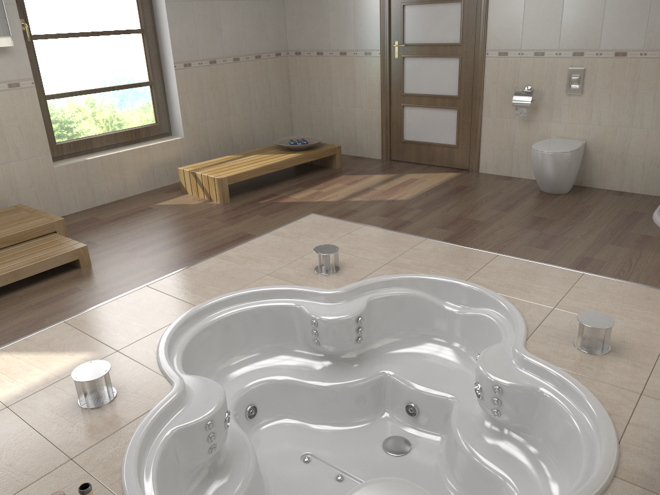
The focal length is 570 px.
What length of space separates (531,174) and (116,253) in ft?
11.3

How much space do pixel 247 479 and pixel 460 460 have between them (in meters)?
0.95

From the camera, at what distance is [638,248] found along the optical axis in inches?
137

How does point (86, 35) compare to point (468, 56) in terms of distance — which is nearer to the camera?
point (86, 35)

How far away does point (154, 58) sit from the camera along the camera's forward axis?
5139mm

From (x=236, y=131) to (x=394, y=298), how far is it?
10.9 feet

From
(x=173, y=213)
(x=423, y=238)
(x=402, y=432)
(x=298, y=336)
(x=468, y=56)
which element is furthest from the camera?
(x=468, y=56)

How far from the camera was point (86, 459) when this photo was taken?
6.57ft

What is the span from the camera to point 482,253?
352 centimetres

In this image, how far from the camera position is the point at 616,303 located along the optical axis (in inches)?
113

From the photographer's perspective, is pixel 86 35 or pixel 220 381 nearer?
pixel 220 381

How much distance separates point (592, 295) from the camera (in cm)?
295

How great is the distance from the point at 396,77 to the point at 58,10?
116 inches

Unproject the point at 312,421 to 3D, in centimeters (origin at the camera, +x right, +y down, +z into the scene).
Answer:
(-9, 94, 308)

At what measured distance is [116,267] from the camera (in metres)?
3.57

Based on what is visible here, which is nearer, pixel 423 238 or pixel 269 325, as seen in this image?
pixel 269 325

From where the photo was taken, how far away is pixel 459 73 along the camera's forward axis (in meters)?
5.08

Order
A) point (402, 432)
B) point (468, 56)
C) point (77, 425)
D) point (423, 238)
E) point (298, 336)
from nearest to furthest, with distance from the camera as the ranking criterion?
point (77, 425)
point (402, 432)
point (298, 336)
point (423, 238)
point (468, 56)

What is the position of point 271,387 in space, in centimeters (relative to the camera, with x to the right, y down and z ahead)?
(-31, 76, 308)

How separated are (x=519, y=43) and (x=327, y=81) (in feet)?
6.80

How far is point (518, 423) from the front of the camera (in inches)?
95.7

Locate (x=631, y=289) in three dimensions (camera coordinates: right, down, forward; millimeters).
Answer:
(1579, 221, 2995)

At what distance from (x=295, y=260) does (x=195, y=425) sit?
58.4 inches
